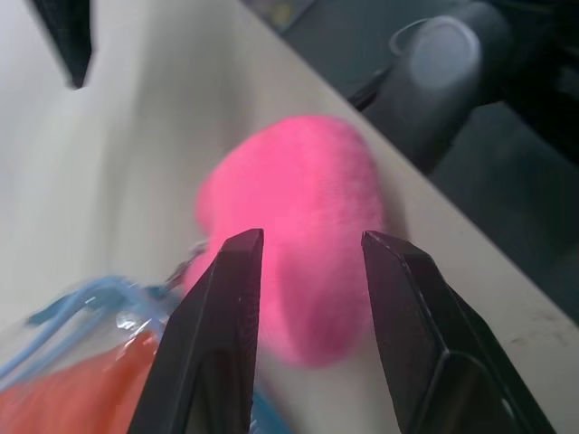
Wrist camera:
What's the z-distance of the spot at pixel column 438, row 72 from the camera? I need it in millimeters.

Around 357 millimeters.

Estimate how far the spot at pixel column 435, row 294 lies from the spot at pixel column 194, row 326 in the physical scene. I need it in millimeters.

Around 44 millimeters.

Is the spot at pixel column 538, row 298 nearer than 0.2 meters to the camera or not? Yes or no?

Yes.

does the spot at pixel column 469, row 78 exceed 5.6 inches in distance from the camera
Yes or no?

Yes.

